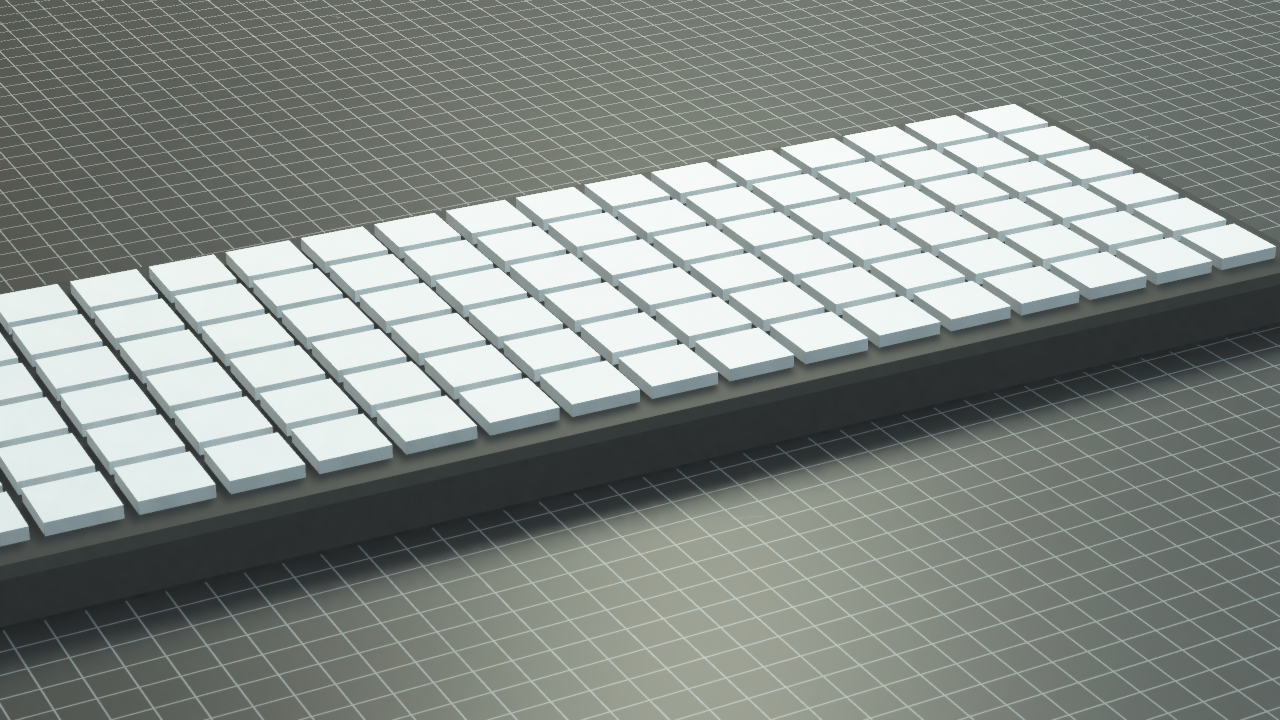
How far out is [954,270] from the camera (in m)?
0.644

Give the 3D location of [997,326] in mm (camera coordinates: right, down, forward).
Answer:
(81, -8, 623)

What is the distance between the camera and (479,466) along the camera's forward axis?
1.852 ft

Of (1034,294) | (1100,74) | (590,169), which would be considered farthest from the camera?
(1100,74)

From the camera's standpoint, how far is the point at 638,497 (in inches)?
22.78

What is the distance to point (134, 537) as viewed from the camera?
535 mm

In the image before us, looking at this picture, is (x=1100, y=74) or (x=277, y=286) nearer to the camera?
(x=277, y=286)

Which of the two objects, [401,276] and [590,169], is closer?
[401,276]

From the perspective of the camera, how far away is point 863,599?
1.773 ft

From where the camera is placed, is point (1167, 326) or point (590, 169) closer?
point (1167, 326)

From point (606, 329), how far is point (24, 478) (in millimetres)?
136

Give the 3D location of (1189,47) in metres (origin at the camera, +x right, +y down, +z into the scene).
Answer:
(0.168, -0.096, 0.841)

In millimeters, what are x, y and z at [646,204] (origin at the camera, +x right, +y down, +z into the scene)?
(2, -39, 685)

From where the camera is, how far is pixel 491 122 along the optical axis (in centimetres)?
78.2

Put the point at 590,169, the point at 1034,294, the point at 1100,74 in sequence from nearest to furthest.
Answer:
1. the point at 1034,294
2. the point at 590,169
3. the point at 1100,74

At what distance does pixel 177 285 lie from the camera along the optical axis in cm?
63.6

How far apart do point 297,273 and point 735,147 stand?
16.6 cm

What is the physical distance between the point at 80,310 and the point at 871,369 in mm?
182

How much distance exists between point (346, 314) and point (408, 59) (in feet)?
0.735

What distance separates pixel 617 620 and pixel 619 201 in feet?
0.573

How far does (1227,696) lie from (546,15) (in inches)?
16.62

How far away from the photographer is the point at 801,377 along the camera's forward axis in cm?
59.9

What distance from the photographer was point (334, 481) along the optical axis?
1.822 feet
